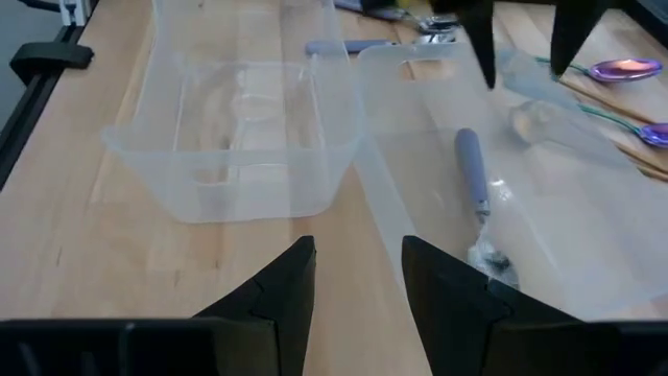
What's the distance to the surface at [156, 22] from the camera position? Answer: About 368 mm.
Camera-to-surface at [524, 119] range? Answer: 345 mm.
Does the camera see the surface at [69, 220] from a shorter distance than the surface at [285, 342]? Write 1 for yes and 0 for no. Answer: 0
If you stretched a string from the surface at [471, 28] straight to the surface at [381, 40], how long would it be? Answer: Around 218 mm.
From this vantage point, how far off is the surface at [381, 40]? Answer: The depth is 404 mm.
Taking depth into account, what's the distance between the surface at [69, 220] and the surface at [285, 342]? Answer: Around 237 mm.
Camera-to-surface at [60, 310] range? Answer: Somewhere near 195 mm.
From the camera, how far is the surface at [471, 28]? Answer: Maybe 204 mm.
